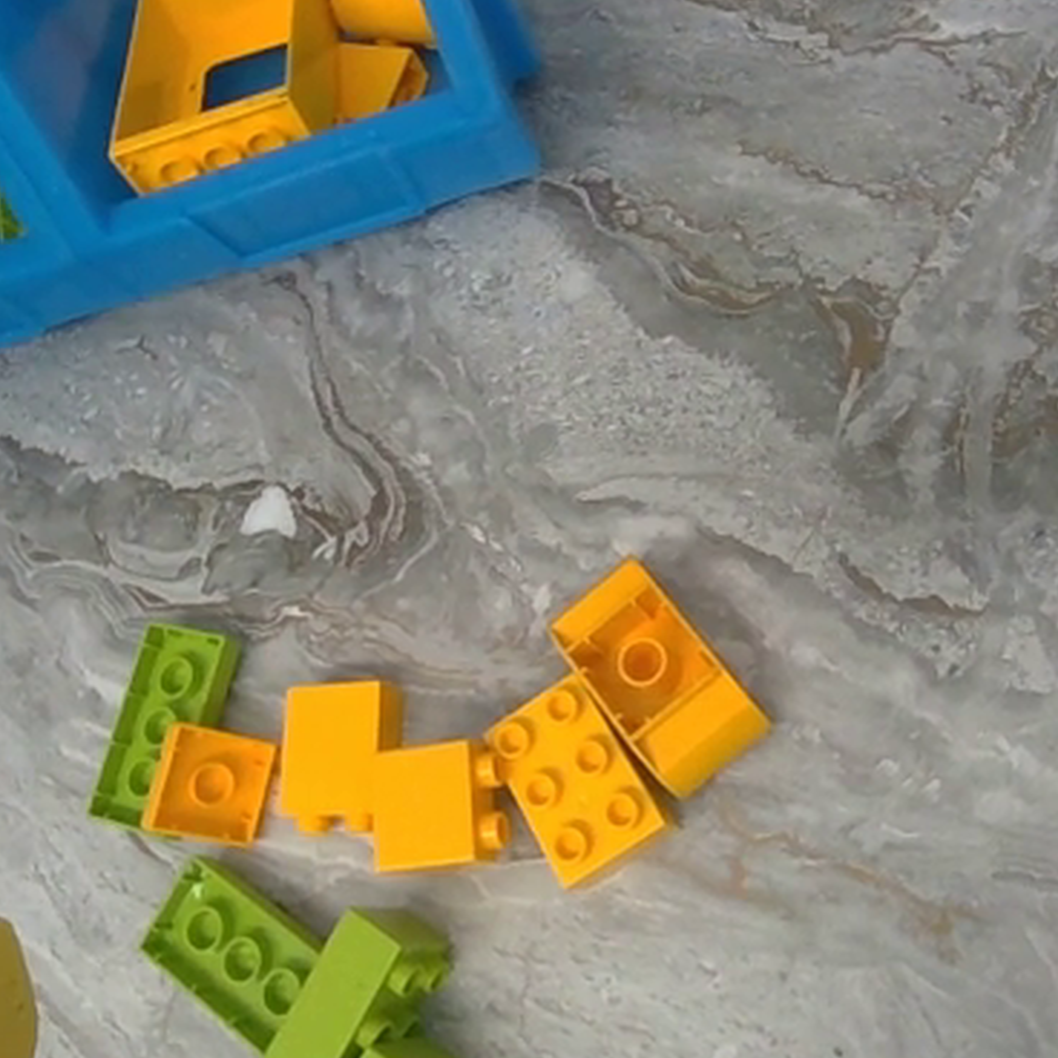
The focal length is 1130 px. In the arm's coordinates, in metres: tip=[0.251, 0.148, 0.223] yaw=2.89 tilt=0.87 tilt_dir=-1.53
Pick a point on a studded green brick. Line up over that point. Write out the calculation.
Studded green brick: at (375, 976)
Spot straight below the gripper: (862, 967)
Gap right in the image ≈ -0.118 m
Gap up in the image ≈ 0.001 m
Image right, in the arm's axes = (cos(yaw), sin(yaw)) = (cos(2.89), sin(2.89)) = (-0.969, 0.249)
Image up, in the arm's axes = (-sin(yaw), cos(yaw)) = (-0.249, -0.969)
Move = gap right · image right + gap up · image up = -0.118 · (-0.969, 0.249) + 0.001 · (-0.249, -0.969) = (0.114, -0.030) m
New position = tip + move = (0.251, 0.148) + (0.114, -0.030) = (0.365, 0.118) m
Distance to move = √(0.114² + (-0.030)²) = 0.118 m
Lined up before moving (within 0.02 m)? 0.118 ≥ 0.02, so no
